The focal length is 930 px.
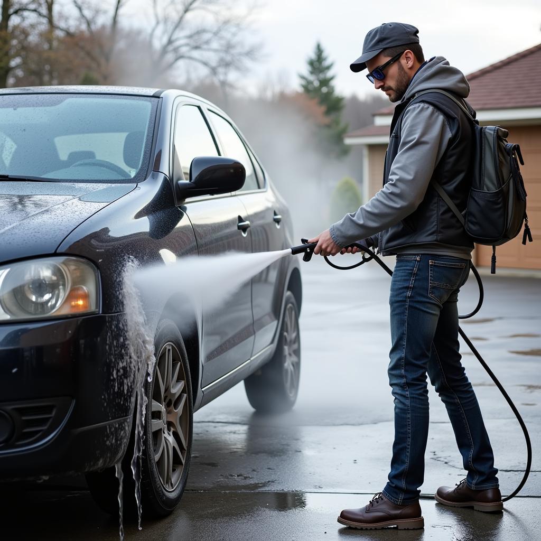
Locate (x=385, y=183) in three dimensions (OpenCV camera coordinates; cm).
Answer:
(48, -37, 390)

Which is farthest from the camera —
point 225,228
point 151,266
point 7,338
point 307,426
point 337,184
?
point 337,184

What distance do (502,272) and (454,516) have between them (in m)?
14.2

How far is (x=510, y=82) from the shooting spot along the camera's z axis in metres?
18.8

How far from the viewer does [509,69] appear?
19609mm

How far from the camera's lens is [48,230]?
3.28 meters

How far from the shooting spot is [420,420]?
12.7 feet

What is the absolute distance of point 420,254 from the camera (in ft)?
12.6

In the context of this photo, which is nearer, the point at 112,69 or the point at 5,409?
the point at 5,409

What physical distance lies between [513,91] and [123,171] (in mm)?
15184

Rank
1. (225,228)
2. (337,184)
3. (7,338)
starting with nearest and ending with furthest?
(7,338) < (225,228) < (337,184)

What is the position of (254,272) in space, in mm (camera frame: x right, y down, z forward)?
(-86, 10, 4953)

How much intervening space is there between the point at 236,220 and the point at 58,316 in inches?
77.6

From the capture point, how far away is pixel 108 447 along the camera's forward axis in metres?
3.29

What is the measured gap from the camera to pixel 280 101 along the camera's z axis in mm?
76312

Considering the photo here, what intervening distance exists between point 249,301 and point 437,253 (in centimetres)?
151

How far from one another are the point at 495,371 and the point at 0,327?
5408 mm

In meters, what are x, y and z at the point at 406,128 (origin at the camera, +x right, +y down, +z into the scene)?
(0.55, -0.58, 3.74)

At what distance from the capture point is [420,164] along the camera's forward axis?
12.1ft

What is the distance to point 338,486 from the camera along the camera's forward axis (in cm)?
450

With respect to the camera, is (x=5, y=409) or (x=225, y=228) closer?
(x=5, y=409)

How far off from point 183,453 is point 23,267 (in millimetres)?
1330

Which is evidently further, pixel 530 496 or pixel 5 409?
pixel 530 496
